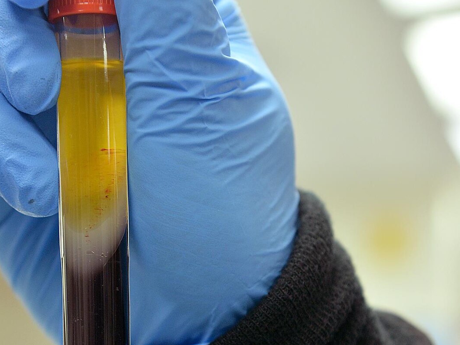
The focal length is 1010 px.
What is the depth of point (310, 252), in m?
0.259
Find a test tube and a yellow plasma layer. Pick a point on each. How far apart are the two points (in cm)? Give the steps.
Test tube: pixel (93, 192), depth ≈ 21.7 cm
Yellow plasma layer: pixel (92, 156), depth ≈ 21.7 cm
Gap across the image ≈ 0.8 cm
Depth gap = 21.7 - 21.7 = 0.0 cm
Total distance = sqrt(gap across the image^2 + depth gap^2) = sqrt(0.8^2 + 0.0^2) = 0.8 cm
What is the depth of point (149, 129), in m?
0.243
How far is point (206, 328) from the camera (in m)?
0.265
